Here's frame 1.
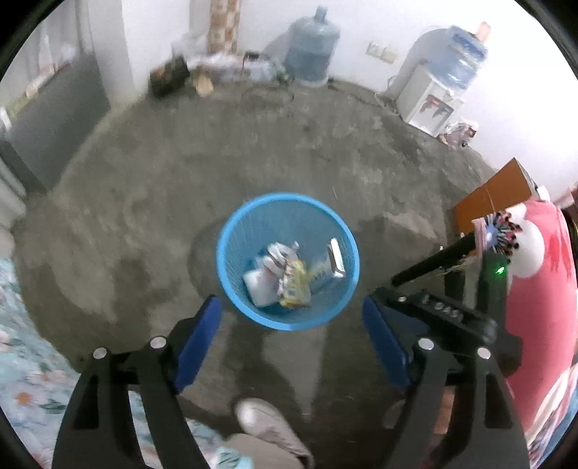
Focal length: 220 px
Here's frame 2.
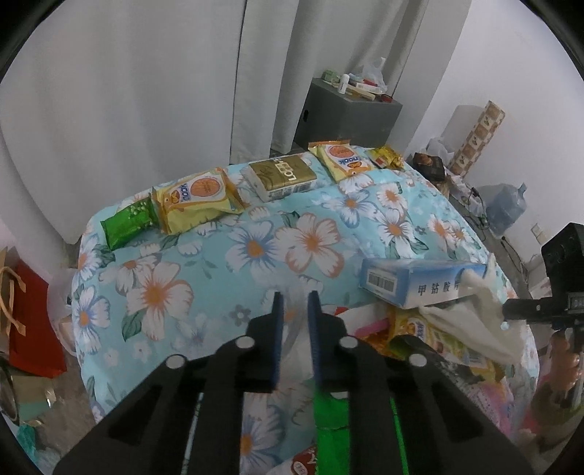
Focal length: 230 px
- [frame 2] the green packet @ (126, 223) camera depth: 212 mm
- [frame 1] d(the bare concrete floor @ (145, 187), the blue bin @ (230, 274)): 494 mm
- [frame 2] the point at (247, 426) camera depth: 125 mm
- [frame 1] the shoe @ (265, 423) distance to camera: 382 mm
